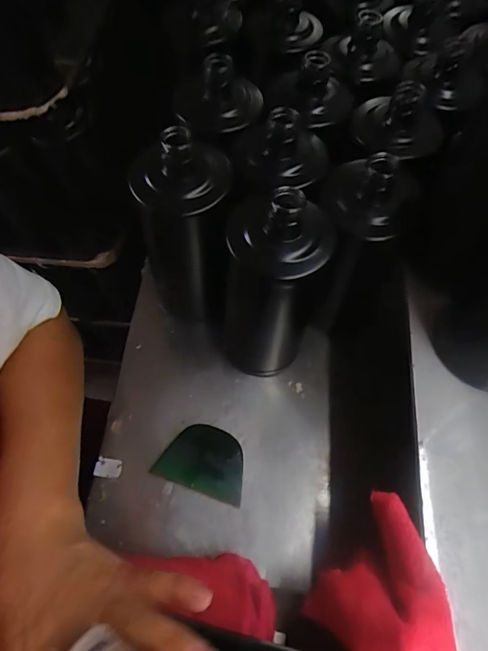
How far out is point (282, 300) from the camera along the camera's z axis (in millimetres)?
452

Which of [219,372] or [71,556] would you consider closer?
[71,556]

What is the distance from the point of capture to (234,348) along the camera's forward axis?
1.560ft

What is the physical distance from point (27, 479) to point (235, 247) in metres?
0.21

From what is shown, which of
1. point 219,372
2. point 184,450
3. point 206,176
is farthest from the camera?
point 219,372

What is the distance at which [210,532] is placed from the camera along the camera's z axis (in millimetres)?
368

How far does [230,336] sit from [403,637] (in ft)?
1.01

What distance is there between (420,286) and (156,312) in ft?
0.86

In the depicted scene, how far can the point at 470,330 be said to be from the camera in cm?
31.4

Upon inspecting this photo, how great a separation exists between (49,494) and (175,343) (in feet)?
0.68

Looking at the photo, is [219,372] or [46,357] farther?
[219,372]

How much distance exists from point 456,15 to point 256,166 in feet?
1.04

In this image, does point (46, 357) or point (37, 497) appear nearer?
point (37, 497)

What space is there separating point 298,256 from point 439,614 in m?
0.22

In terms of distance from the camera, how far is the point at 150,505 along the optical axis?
0.37 m

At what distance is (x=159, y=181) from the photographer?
324 mm

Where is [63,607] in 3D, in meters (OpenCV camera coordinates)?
(-0.096, 0.149, 0.227)

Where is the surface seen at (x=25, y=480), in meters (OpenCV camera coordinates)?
(-0.144, 0.102, 0.282)

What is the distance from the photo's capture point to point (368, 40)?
1.298 feet

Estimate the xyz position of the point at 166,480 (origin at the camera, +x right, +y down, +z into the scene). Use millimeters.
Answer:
(-69, 137, 379)

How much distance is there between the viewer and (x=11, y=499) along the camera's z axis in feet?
0.90

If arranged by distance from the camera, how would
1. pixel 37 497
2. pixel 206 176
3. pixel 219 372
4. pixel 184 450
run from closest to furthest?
pixel 37 497 → pixel 206 176 → pixel 184 450 → pixel 219 372

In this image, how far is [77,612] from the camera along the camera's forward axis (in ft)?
0.74
